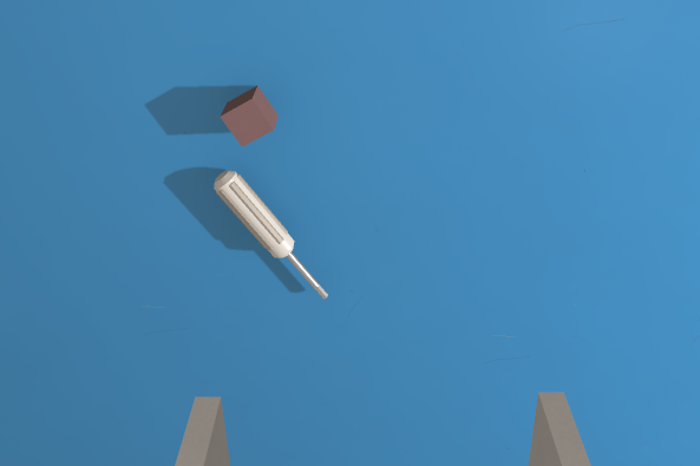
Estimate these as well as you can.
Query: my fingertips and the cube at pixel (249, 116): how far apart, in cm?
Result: 23.0
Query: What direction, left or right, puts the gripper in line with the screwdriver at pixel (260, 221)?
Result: left
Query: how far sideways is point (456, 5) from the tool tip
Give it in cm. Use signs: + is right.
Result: 4.4
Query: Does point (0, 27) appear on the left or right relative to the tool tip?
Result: left
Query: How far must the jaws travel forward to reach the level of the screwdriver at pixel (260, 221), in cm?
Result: 22.8
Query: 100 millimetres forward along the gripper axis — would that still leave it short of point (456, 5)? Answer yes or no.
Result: Yes
